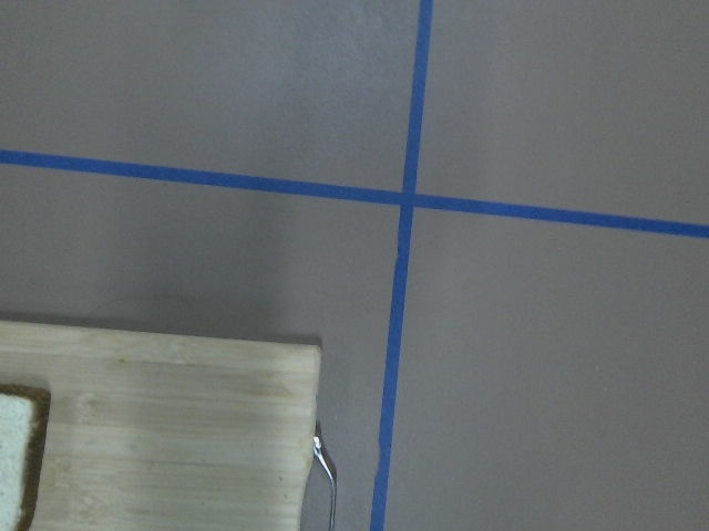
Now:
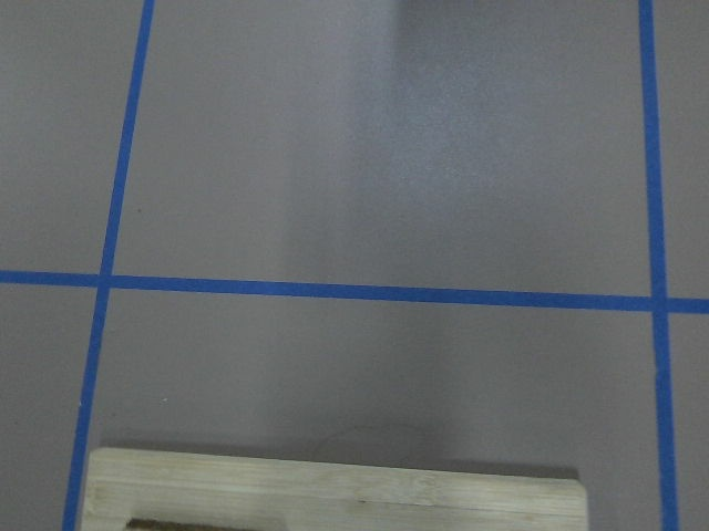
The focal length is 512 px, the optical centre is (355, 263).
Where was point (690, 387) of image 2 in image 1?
[423, 271]
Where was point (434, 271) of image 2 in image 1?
[212, 156]
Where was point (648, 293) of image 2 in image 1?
[400, 189]
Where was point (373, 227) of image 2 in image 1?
[156, 109]
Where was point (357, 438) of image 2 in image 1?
[126, 307]
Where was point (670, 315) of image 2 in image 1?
[415, 209]
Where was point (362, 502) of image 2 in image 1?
[122, 361]
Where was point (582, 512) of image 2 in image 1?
[314, 370]
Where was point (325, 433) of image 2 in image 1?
[96, 301]
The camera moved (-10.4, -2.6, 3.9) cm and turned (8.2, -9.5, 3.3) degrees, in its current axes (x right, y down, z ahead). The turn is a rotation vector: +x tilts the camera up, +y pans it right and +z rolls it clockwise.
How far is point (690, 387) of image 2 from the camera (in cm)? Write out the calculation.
Match in image 1: (423, 271)
Lens distortion: small
With the camera's turn undone = (423, 271) rotated by (-8.2, 9.5, -3.3) degrees = (516, 340)
Disparity in x = 516 − 690 = -174 px
Pixels from centre = 516 − 355 = 161 px
Depth = (focal length × move right − pixels from centre × move ahead) ÷ disparity = (512 × (-10.4) − 161 × 3.9) ÷ (-174) = (-5324.8 − 627.9) ÷ (-174) = -5952.7 ÷ (-174) = 34.2 cm
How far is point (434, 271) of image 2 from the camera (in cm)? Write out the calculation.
Match in image 1: (212, 156)
Lens distortion: small
With the camera's turn undone = (212, 156) rotated by (-8.2, 9.5, -3.3) degrees = (299, 239)
Disparity in x = 299 − 434 = -135 px
Pixels from centre = 299 − 355 = -56 px
Depth = (focal length × move right − pixels from centre × move ahead) ÷ disparity = (512 × (-10.4) − (-56) × 3.9) ÷ (-135) = (-5324.8 − (-218.4)) ÷ (-135) = -5106.4 ÷ (-135) = 37.8 cm
